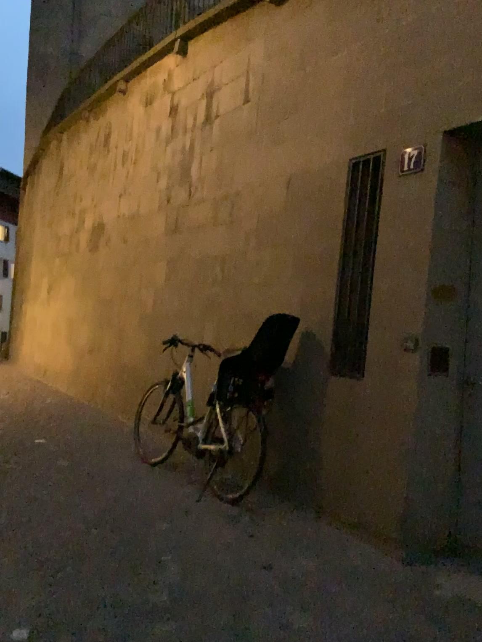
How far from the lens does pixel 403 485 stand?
12.2 ft

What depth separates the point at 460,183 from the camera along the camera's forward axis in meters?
3.72

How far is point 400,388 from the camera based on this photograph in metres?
3.79

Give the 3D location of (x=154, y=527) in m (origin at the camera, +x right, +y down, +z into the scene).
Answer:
(-0.52, 1.22, 4.01)

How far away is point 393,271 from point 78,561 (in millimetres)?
2354

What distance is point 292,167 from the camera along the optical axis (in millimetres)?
4960

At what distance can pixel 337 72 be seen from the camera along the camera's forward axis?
4.61 m

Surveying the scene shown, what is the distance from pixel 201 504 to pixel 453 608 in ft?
6.06

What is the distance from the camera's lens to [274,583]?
10.8 ft

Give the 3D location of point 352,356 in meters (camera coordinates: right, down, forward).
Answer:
(0.72, 0.23, 4.33)

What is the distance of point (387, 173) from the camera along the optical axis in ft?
13.3

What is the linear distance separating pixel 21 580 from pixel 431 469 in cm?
222

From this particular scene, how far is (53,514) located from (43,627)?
1461mm

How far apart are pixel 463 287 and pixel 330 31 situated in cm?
222

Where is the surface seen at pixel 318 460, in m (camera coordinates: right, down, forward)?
(0.52, 0.93, 4.50)

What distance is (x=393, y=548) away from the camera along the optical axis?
375cm

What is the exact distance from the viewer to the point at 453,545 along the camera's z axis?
3792 mm
